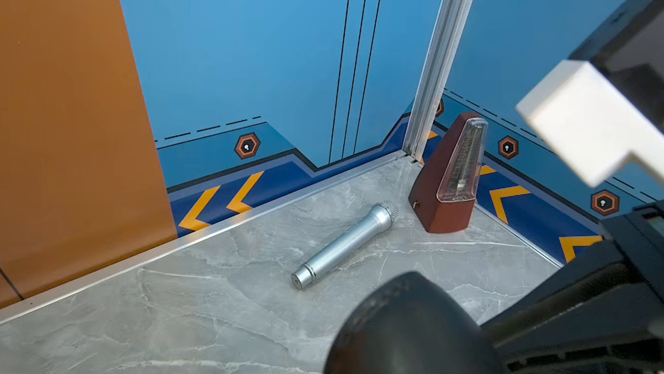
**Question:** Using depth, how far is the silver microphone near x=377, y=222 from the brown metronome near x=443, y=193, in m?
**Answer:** I get 0.135 m.

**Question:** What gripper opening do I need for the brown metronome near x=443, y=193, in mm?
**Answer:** Maybe 99 mm.

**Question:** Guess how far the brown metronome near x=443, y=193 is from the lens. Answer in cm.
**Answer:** It's roughly 60.8 cm from the lens.

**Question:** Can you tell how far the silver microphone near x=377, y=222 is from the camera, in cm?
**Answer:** Somewhere near 58.3 cm.

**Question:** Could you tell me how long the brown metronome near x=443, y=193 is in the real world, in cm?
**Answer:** It measures roughly 20.9 cm.

